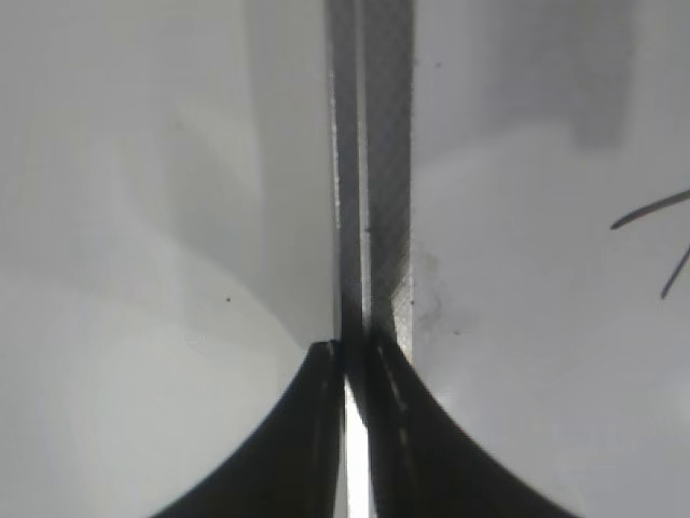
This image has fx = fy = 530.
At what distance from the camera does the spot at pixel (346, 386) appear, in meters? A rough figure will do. Approximately 0.12 m.
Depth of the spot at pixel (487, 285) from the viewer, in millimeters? Approximately 131 mm.
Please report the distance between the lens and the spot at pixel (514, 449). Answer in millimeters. Approximately 151 mm.
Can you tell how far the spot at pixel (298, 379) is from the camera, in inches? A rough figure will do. Approximately 4 in.
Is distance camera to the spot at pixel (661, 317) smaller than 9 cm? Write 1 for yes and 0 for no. 0
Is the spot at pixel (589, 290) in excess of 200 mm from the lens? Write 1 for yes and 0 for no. 0
